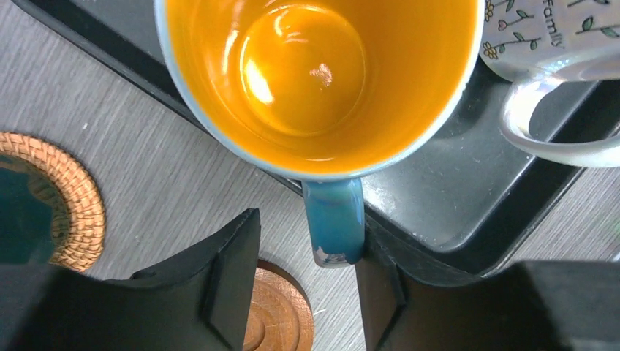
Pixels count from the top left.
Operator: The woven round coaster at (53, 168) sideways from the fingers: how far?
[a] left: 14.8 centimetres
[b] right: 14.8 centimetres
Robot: a
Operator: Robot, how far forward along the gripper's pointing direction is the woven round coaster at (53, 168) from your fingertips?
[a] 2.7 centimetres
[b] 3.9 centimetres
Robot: b
